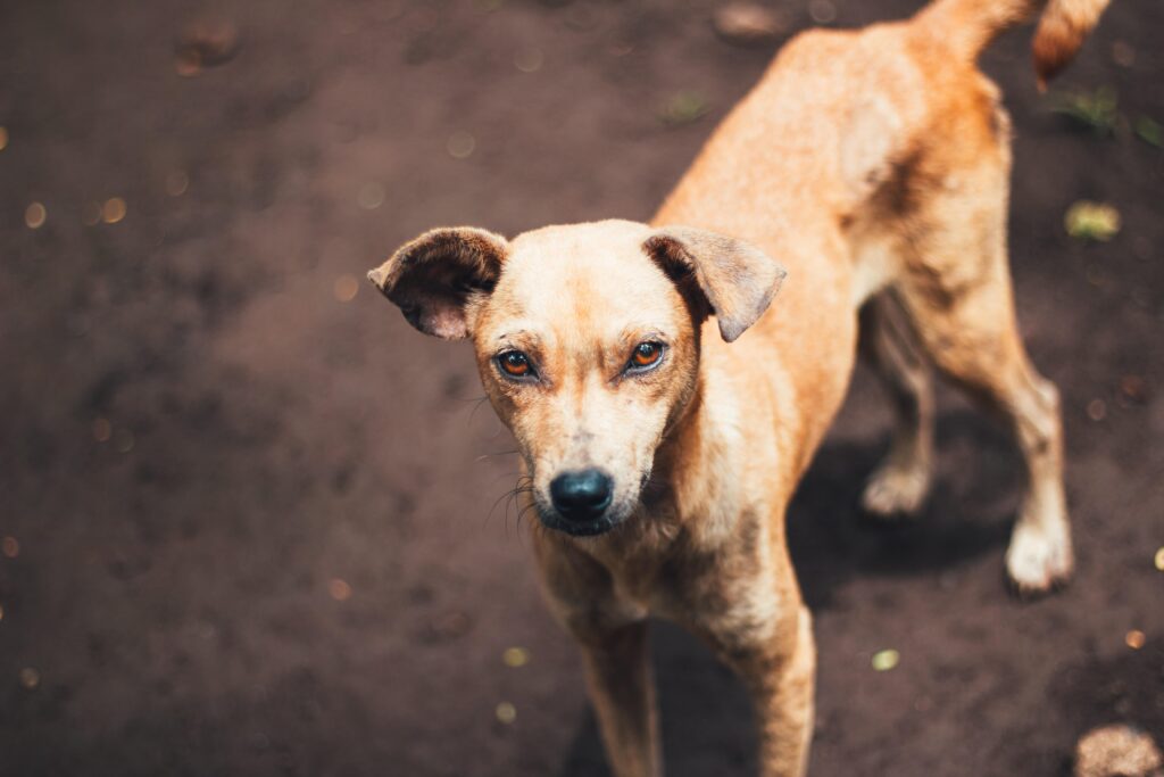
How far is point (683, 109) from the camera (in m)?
7.385
